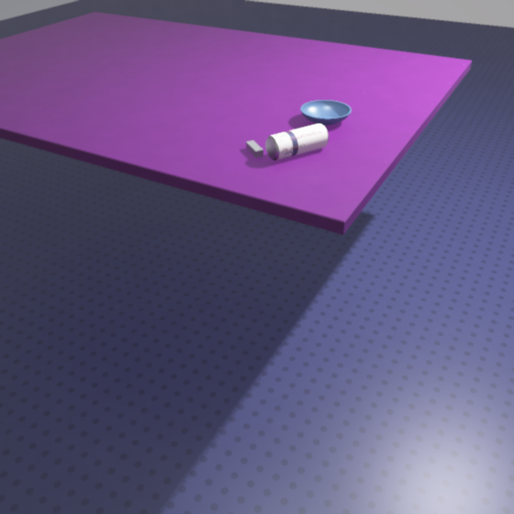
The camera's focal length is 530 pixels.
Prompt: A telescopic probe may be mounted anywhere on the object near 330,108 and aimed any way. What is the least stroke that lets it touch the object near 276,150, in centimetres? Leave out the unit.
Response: 6.9

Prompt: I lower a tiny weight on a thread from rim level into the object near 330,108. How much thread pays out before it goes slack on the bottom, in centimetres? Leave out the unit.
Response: 2.9

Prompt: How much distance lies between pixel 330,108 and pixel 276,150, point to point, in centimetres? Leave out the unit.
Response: 31.1

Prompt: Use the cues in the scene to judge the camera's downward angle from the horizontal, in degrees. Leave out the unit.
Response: 36

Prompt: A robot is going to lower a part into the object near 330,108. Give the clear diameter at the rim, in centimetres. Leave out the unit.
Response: 11.7

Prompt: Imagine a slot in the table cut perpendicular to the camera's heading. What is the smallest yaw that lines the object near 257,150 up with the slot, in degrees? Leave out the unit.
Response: 67

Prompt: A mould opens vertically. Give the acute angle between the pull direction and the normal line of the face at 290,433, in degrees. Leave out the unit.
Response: 0

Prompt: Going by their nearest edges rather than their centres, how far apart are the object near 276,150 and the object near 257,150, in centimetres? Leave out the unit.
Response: 0.6

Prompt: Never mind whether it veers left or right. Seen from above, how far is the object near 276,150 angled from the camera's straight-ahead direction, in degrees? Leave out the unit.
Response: 61

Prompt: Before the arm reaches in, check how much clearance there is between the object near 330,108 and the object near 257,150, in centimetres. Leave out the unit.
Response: 16.7

